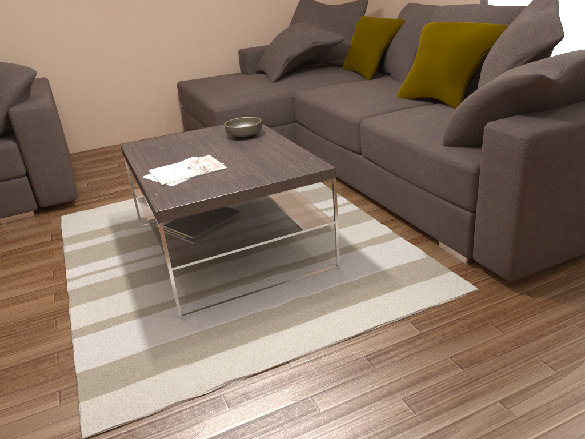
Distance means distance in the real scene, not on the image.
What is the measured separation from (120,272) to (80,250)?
1.48ft

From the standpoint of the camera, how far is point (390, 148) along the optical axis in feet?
9.48

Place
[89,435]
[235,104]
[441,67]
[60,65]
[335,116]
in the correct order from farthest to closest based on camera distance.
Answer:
[60,65]
[235,104]
[335,116]
[441,67]
[89,435]

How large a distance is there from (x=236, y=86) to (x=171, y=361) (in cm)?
267

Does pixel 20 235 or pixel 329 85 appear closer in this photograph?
pixel 20 235

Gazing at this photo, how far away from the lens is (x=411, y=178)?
9.10 ft

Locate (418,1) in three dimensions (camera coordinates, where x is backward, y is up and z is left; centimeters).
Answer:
(-454, 195, -113)

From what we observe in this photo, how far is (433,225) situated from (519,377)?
1.01 metres

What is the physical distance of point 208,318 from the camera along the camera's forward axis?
2.34 meters

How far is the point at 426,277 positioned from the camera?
250cm

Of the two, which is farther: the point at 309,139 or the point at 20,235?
the point at 309,139

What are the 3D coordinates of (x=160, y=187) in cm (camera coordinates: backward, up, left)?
(-235, 15, 61)

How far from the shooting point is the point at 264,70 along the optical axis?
446 cm

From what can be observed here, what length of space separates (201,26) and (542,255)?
12.7ft

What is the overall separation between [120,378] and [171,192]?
0.82m

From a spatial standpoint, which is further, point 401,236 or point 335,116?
point 335,116

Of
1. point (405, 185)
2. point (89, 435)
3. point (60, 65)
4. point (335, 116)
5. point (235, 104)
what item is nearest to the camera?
point (89, 435)

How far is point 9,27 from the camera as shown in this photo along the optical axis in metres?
4.28

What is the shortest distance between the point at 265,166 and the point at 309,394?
1112 mm

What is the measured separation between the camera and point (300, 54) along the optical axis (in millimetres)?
4156

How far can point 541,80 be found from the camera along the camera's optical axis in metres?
2.01

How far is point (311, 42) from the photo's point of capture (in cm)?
415

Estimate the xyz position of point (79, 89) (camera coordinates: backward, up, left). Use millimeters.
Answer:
(-4686, 1202, 1968)
